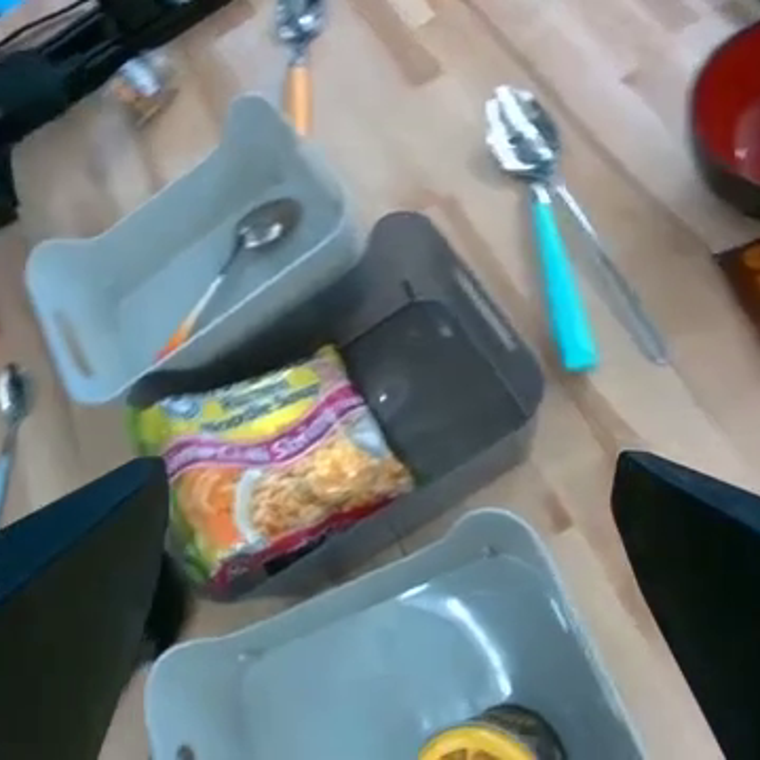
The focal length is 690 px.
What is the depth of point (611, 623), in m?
0.336
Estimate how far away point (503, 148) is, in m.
0.435
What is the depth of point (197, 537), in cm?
33.0
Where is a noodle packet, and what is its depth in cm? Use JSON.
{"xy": [273, 454], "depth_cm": 35.5}
